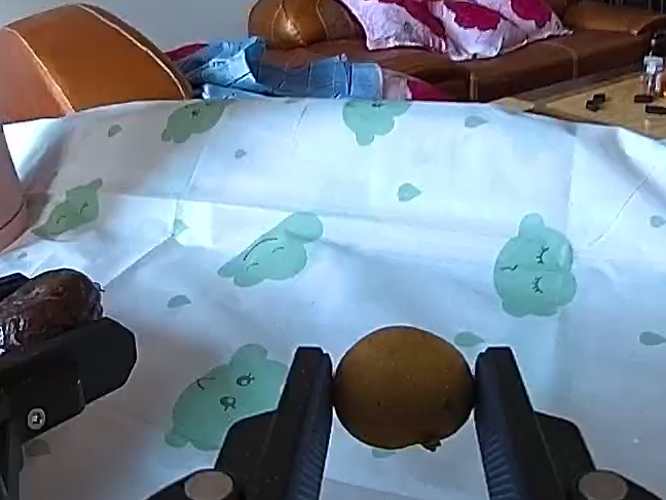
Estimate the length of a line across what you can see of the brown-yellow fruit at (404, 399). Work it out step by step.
True size: about 2.4 cm
Opposite edges: (404, 326), (404, 449)
Apparent size = 449 - 326 = 123 px
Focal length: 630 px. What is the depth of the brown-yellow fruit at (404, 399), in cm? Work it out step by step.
Depth = focal length * true size / apparent size = 630 * 2.4 / 123 = 12.3 cm
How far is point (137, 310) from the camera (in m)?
0.309
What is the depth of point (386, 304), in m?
0.307
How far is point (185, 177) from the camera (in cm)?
40.4
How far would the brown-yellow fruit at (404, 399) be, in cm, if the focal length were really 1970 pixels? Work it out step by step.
Depth = focal length * true size / apparent size = 1970 * 2.4 / 123 = 38.4 cm
